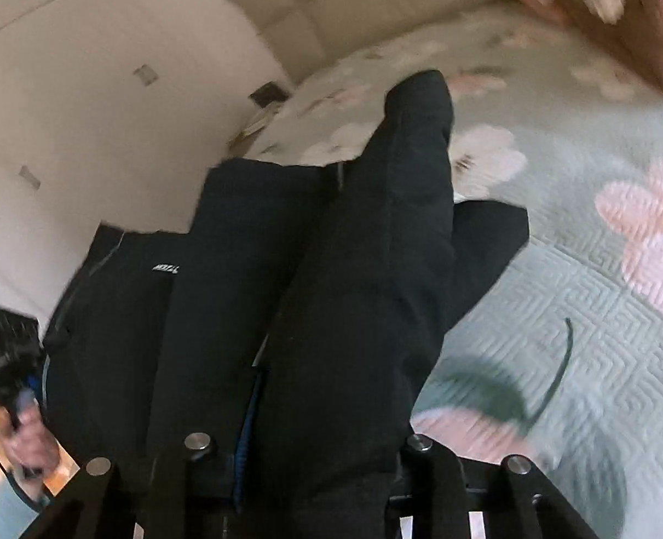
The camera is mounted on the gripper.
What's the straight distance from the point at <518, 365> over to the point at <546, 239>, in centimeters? 13.8
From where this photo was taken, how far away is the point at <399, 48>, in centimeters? 108.3
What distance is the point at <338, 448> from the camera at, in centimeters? 7.4
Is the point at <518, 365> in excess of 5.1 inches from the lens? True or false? true
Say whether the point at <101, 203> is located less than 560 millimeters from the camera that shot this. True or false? false
